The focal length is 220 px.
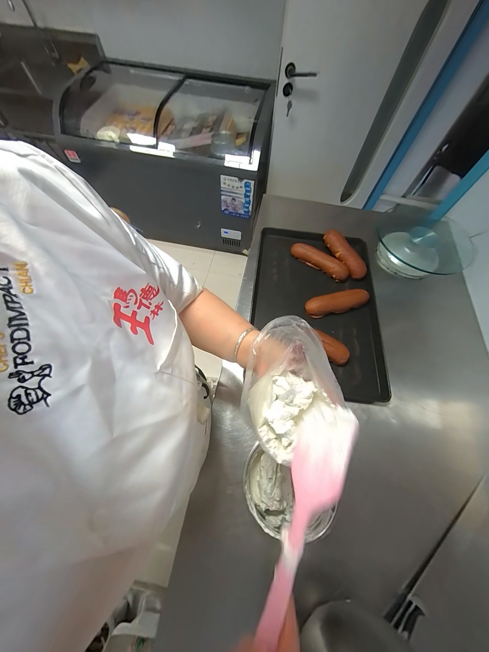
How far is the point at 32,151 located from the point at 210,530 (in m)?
0.660

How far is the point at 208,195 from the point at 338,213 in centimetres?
83.2

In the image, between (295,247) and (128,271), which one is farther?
(295,247)

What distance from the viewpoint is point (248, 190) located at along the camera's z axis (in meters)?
1.254

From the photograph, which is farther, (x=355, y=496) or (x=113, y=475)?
(x=355, y=496)

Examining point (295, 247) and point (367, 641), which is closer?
point (367, 641)

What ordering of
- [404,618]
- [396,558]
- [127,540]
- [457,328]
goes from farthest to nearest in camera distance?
[457,328] > [396,558] > [404,618] > [127,540]

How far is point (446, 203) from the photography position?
852 mm

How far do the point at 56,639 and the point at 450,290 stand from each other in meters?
1.026

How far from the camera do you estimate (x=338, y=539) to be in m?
0.521

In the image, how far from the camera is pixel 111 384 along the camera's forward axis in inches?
7.31

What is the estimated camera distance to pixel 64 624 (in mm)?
152

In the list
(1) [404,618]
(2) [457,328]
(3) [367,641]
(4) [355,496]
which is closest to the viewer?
(3) [367,641]

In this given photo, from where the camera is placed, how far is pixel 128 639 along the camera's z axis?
76.4 cm

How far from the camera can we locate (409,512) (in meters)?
0.527

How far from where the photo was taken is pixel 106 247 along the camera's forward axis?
7.24 inches

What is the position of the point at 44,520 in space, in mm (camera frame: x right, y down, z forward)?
(-125, 122, 137)

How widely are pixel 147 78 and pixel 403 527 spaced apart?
2286 millimetres

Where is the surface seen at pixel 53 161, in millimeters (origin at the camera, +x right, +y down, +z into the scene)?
(-157, -134, 179)

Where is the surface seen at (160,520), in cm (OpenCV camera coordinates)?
(-7.9, 18.4, 20.6)

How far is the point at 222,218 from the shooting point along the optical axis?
1.479 meters

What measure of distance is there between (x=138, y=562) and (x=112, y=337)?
0.193 meters

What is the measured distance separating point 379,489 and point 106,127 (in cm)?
217.4
